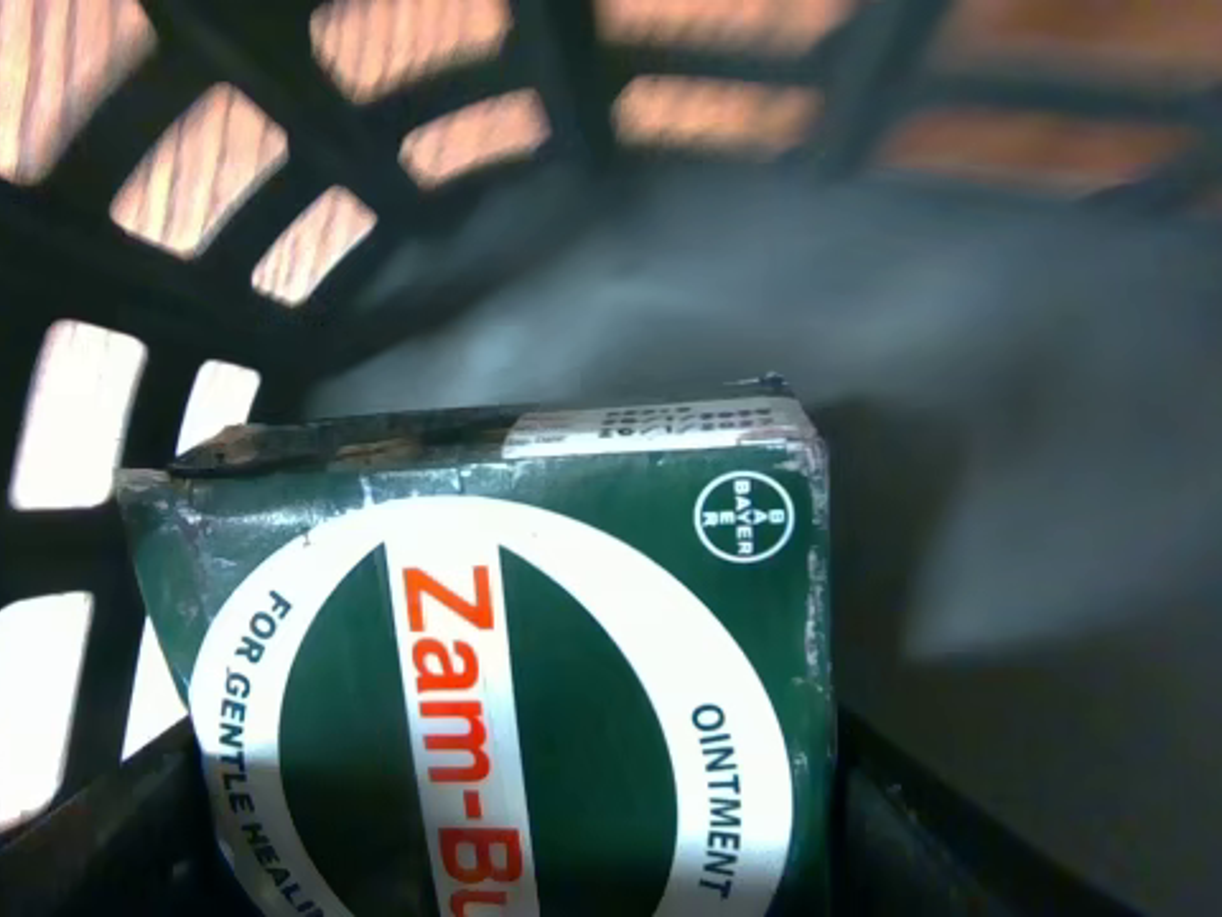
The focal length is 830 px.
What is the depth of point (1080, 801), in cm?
13.0
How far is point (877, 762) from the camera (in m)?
0.077
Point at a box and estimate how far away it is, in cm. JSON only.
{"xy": [484, 599], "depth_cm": 7.4}
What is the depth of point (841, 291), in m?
0.139
